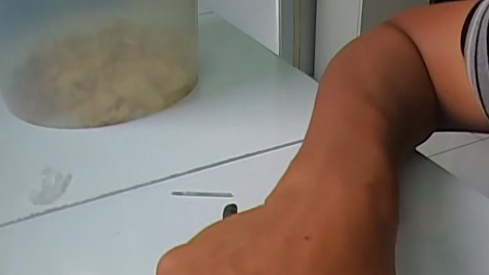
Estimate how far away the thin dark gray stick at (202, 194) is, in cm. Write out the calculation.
Edges: (171, 193), (233, 195)
True size ≈ 4.5 cm
Size in the image = √((233 - 171)² + (195 - 193)²) = 62 px
Focal length ≈ 470 px
Distance from the camera = focal length · true size / size in the image = 470 · 4.5 / 62 = 34.1 cm
